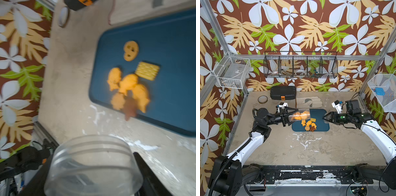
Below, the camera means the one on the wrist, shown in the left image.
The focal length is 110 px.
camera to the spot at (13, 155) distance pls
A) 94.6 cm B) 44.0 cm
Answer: B
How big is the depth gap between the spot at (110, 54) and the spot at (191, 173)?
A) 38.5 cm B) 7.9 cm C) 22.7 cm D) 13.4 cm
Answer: D
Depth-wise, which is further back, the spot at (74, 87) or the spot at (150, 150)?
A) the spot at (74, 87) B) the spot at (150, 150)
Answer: A
